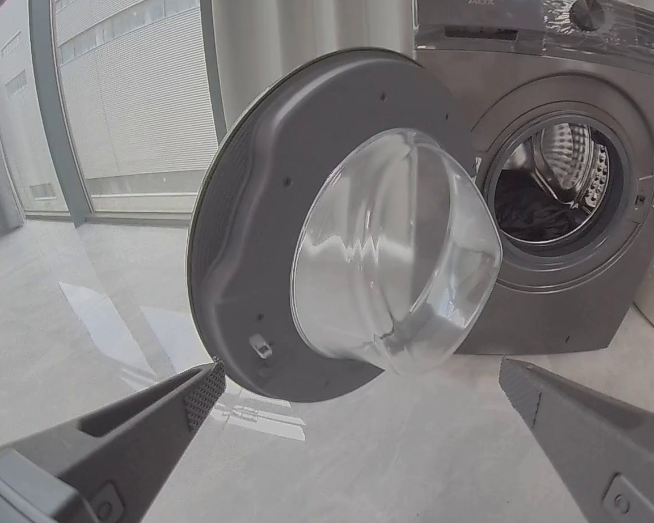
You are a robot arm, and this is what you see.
From the viewpoint of this photo, pixel column 225, row 120 is 0.996 meters away.
Checking pixel column 548, row 72 against pixel column 96, row 86, the farther from the camera turns out to be pixel column 96, row 86.
Pixel column 540, row 175 appears at a camera distance of 0.647 meters.
